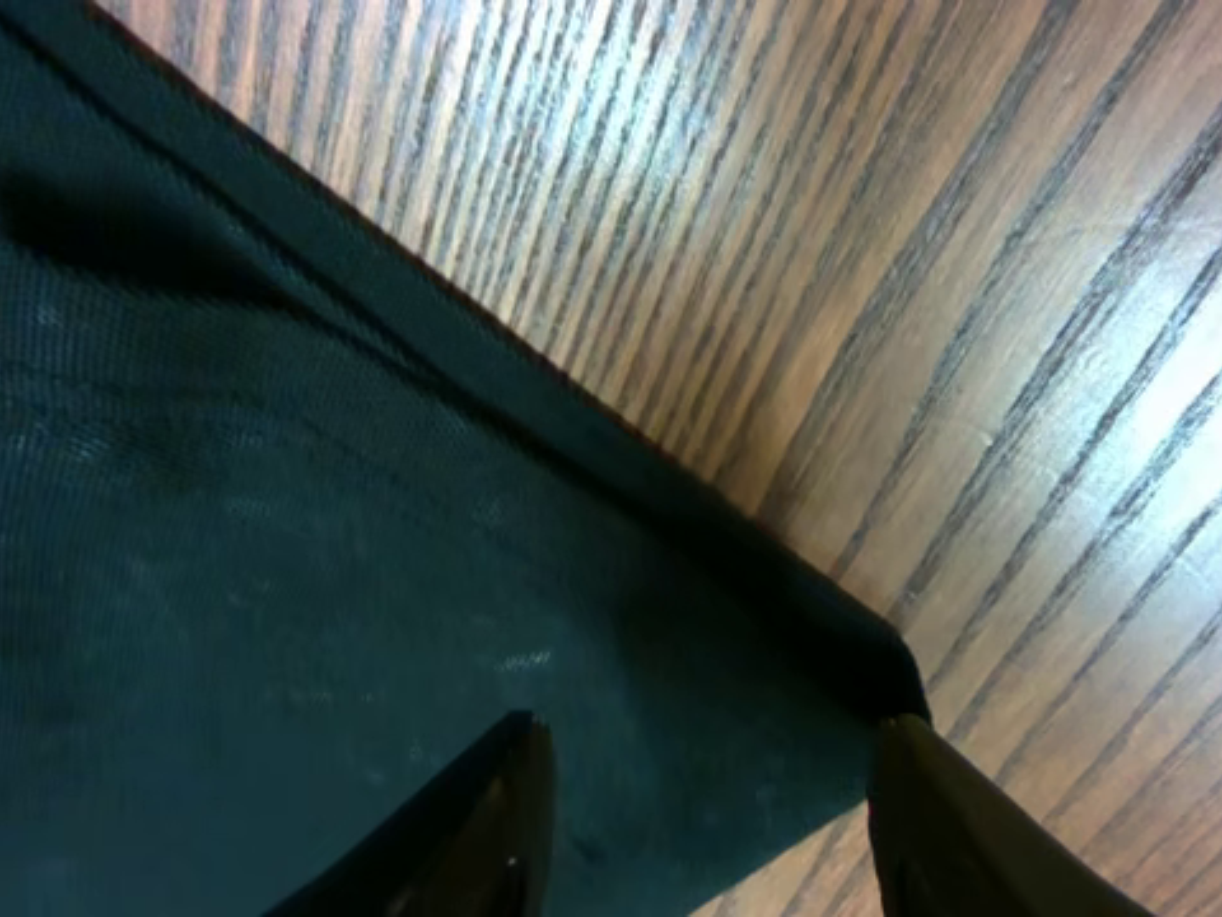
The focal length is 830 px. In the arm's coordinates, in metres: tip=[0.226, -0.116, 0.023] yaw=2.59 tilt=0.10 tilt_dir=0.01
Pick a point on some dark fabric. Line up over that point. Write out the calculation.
Dark fabric: pixel (294, 538)
Where the gripper would land: (724, 601)
Error right in the image ≈ -0.066 m
Error up in the image ≈ 0.005 m
Image right, in the arm's axes = (cos(yaw), sin(yaw)) = (cos(2.59), sin(2.59)) = (-0.852, 0.524)
Image up, in the arm's axes = (-sin(yaw), cos(yaw)) = (-0.524, -0.852)
Move = error right × image right + error up × image up = -0.066 × (-0.852, 0.524) + 0.005 × (-0.524, -0.852) = (0.054, -0.039) m
Goal = tip + move = (0.226, -0.116) + (0.054, -0.039) = (0.280, -0.155) m
Length of the move = √(0.054² + (-0.039)²) = 0.067 m
Lined up before moving (within 0.02 m)? 0.067 ≥ 0.02, so no
